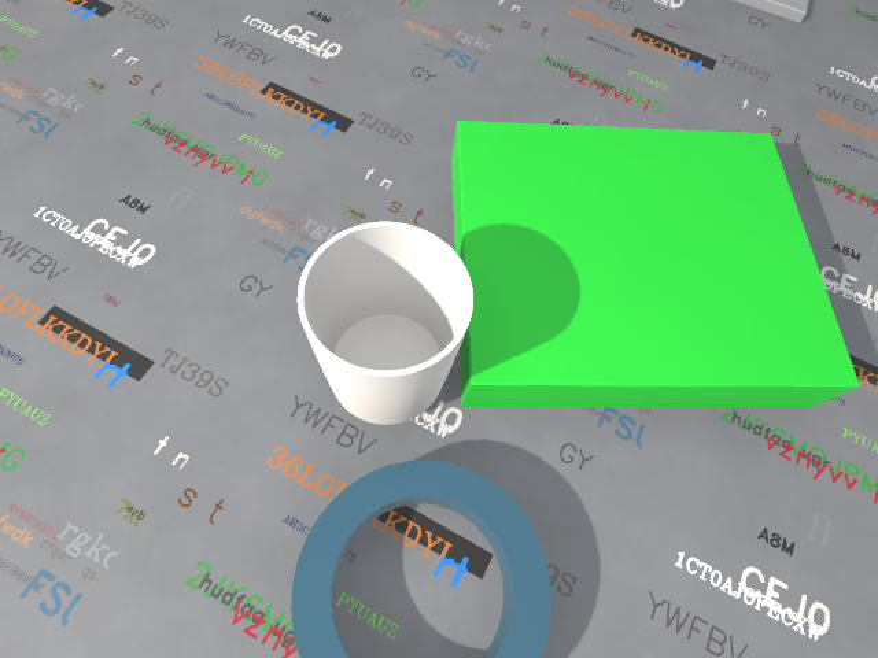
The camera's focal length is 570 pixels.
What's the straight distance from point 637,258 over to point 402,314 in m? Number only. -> 0.128
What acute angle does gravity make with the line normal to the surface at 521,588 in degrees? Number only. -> 1
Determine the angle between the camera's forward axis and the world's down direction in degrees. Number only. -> 25
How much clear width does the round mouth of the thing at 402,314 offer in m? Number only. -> 0.065
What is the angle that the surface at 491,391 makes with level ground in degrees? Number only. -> 89
